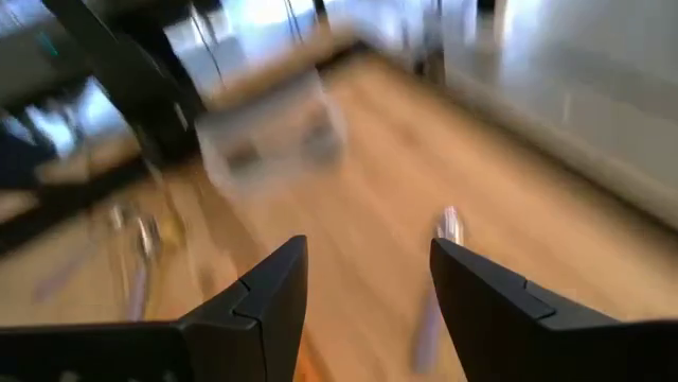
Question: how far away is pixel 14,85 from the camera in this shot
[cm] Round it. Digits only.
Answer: 74

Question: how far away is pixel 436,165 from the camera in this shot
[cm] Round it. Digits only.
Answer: 43

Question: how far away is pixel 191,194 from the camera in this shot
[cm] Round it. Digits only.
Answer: 50

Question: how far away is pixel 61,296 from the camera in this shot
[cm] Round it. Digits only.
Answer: 44

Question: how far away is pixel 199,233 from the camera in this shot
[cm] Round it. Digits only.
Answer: 45

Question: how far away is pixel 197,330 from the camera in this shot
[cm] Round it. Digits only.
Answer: 4

